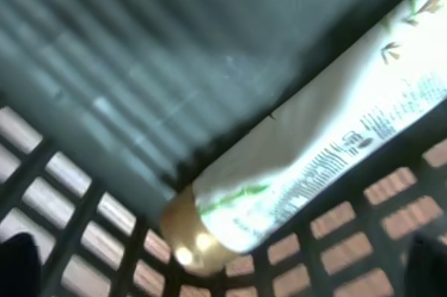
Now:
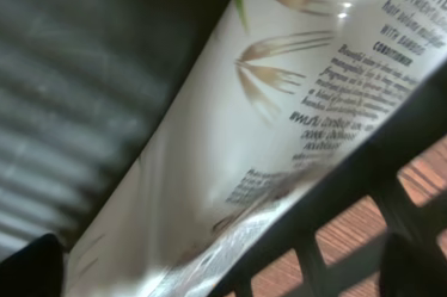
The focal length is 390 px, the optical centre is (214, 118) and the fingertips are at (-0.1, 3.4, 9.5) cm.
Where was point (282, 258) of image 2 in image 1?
[338, 206]
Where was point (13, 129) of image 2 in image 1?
[195, 81]
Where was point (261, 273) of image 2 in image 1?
[320, 216]
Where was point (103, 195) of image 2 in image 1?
[228, 142]
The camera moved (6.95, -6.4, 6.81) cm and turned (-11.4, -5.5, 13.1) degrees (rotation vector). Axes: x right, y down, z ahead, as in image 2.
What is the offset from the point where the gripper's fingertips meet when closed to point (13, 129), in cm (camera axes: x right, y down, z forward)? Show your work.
In image 1: (195, 81)
Lens distortion: small
Corrected for the turn = (195, 81) rotated by (11.4, 5.5, -13.1) degrees = (215, 2)
Parallax in x = 215 - 13 = 202 px
Pixels from centre = 215 - 214 = 1 px
Depth = (focal length * move right - pixels from centre * move ahead) / parallax = (390 * 6.95 - 1 * 6.81) / 202 = (2710.5 - 6.81) / 202 = 2703.69 / 202 = 13.4 cm
Right of the camera = (x - centre x) * depth / focal length = (13 - 214) * 13.4 / 390 = -6.9 cm
Down from the camera = (y - centre y) * depth / focal length = (129 - 118) * 13.4 / 390 = 0.4 cm
From the fingertips = (right, down, depth) - fingertips = (-6.9, 0.4, 13.4) - (-0.1, 3.4, 9.5) = (-6.8, -3.0, 3.9) cm
If I closed now, would that point be between the fingertips? no
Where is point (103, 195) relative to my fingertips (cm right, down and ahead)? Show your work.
In image 1: (228, 142)
Lens distortion: small
Corrected for the turn = (228, 142) rotated by (11.4, 5.5, -13.1) degrees = (262, 56)
Parallax in x = 262 - 103 = 159 px
Pixels from centre = 262 - 214 = 48 px
Depth = (focal length * move right - pixels from centre * move ahead) / parallax = (390 * 6.95 - 48 * 6.81) / 159 = (2710.5 - 326.88) / 159 = 2383.62 / 159 = 15.0 cm
Right of the camera = (x - centre x) * depth / focal length = (103 - 214) * 15.0 / 390 = -4.3 cm
Down from the camera = (y - centre y) * depth / focal length = (195 - 118) * 15.0 / 390 = 3.0 cm
From the fingertips = (right, down, depth) - fingertips = (-4.3, 3.0, 15.0) - (-0.1, 3.4, 9.5) = (-4.2, -0.4, 5.5) cm
If I closed now, would that point be between the fingertips? no
